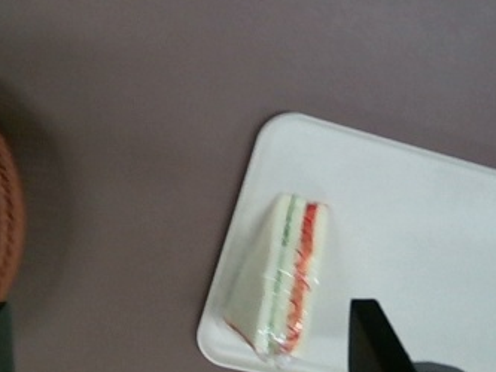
### Along the viewing direction, how far away is the sandwich?
Maybe 509 mm.

### real length of the sandwich?
It comes to about 145 mm.

### Looking at this photo, what's the depth of the tray?
The camera is 585 mm from the tray.

